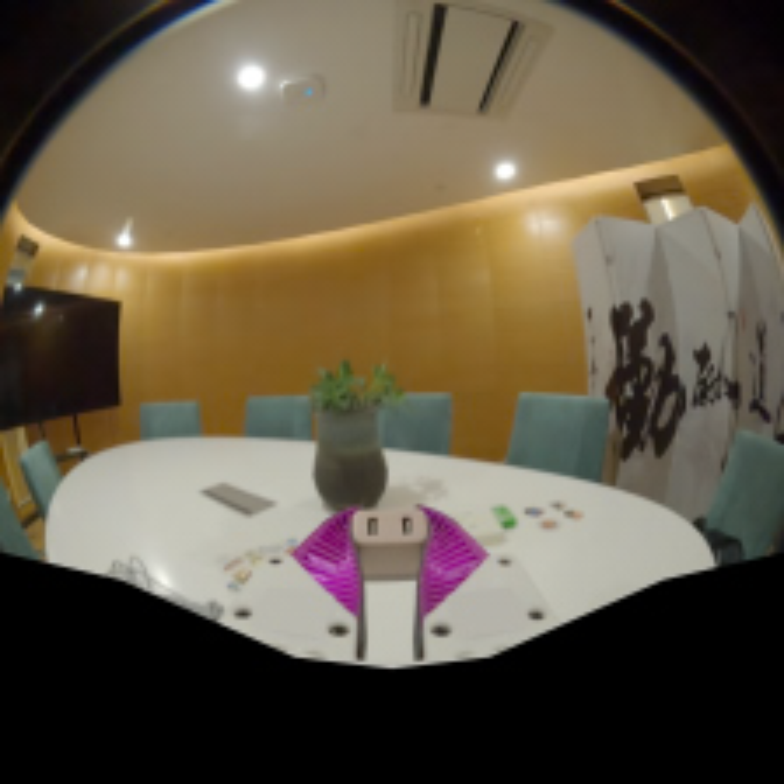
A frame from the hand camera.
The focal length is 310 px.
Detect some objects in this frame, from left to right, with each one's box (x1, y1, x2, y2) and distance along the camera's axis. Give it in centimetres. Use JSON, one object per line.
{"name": "teal chair", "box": [140, 402, 203, 441], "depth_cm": 159.9}
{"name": "gray rectangular box", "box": [203, 483, 273, 514], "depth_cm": 78.6}
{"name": "teal chair", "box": [245, 396, 312, 441], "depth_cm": 177.9}
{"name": "green potted plant", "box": [312, 360, 402, 511], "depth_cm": 73.0}
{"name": "gray vase", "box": [315, 410, 388, 511], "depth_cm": 73.0}
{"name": "teal chair", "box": [378, 392, 452, 455], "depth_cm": 167.5}
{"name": "small green object", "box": [494, 504, 518, 528], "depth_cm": 65.4}
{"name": "teal chair", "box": [508, 392, 609, 483], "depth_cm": 117.8}

